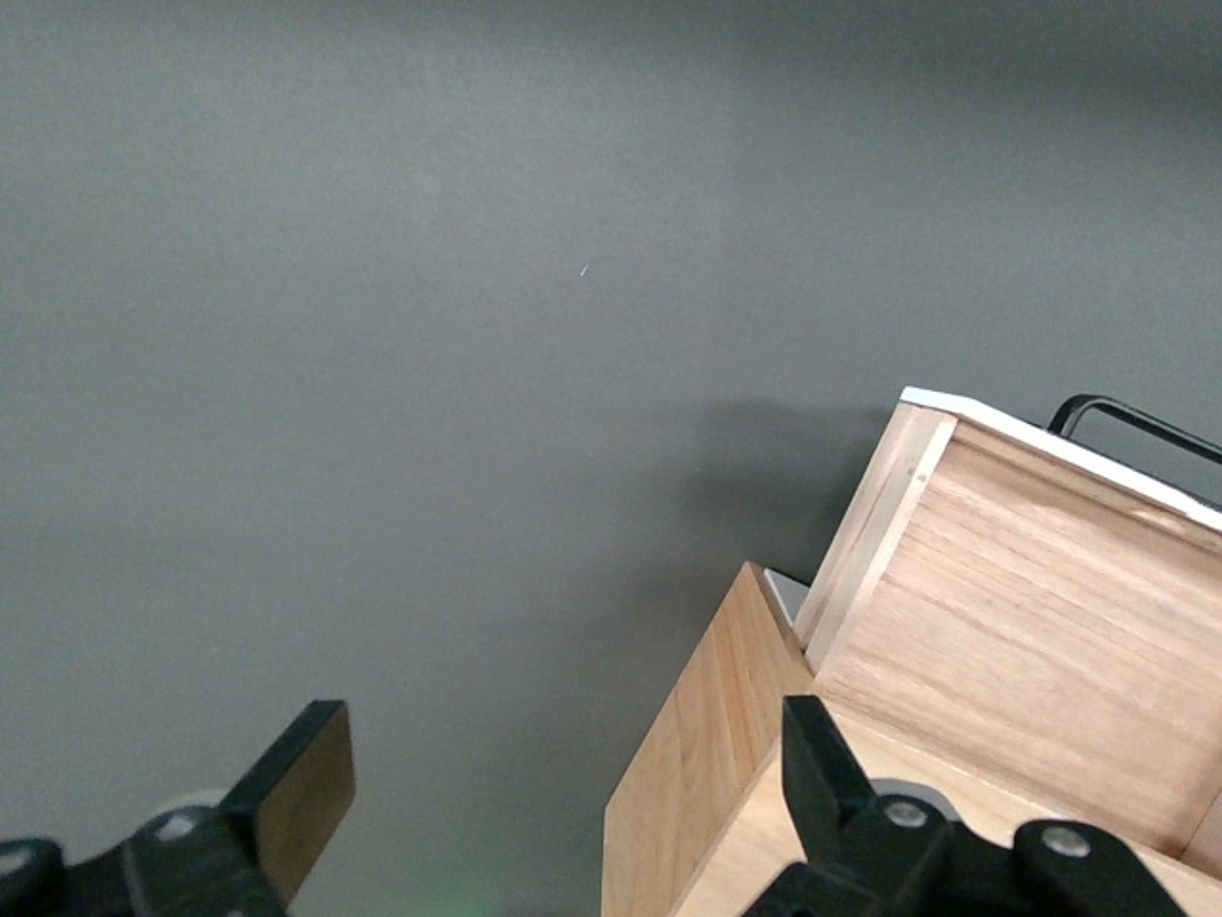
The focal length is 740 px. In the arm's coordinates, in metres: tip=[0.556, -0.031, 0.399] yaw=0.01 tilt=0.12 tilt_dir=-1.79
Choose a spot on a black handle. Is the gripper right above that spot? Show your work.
Black handle: at (1072, 411)
Going straight down, the gripper lands at: (618, 438)
Offset right in the image ≈ 0.260 m
Offset up in the image ≈ 0.036 m
Image right, in the arm's axes = (cos(yaw), sin(yaw)) = (cos(0.01), sin(0.01)) = (1.000, 0.010)
Image up, in the arm's axes = (-sin(yaw), cos(yaw)) = (-0.010, 1.000)
Move = offset right × image right + offset up × image up = 0.260 × (1.000, 0.010) + 0.036 × (-0.010, 1.000) = (0.260, 0.039) m
Target = tip + move = (0.556, -0.031) + (0.260, 0.039) = (0.816, 0.008) m
Length of the move = √(0.260² + 0.039²) = 0.263 m
Lined up (within 0.02 m)? 0.263 ≥ 0.02, so no
